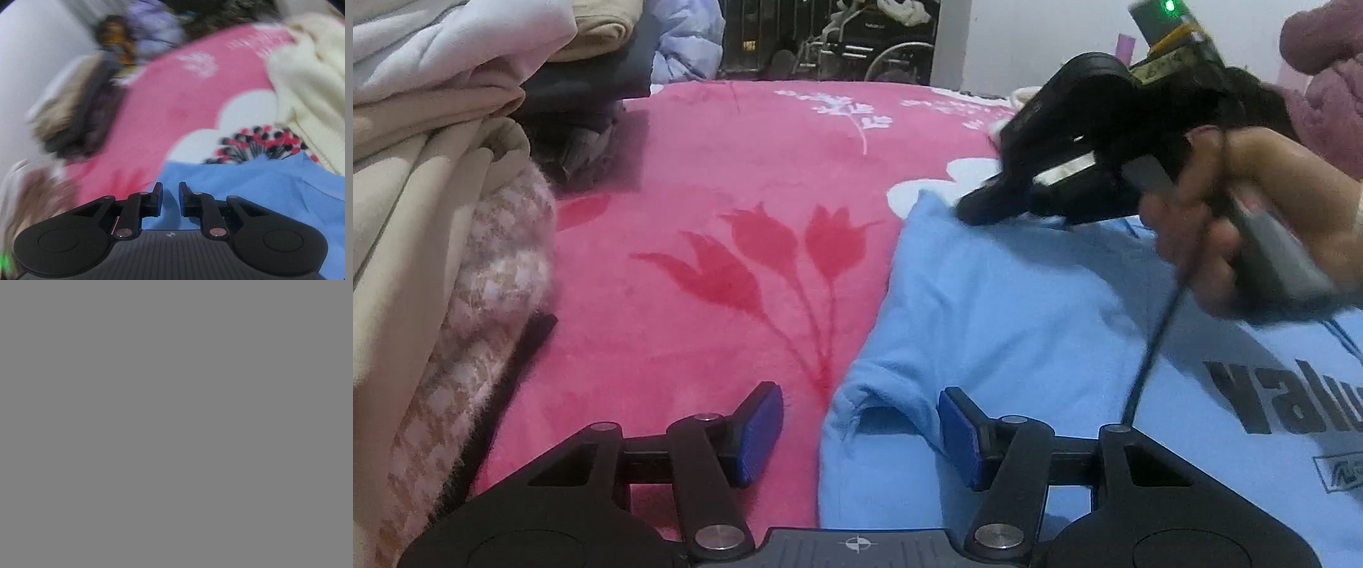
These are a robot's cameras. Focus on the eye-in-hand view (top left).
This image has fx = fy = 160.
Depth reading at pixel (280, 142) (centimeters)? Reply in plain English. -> Roughly 13.6 centimetres from the viewpoint.
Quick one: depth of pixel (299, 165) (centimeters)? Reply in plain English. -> Around 10.5 centimetres.
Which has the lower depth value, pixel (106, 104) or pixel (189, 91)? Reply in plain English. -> Pixel (189, 91), by the look of it.
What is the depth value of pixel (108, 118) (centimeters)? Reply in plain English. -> It's 38.8 centimetres away.
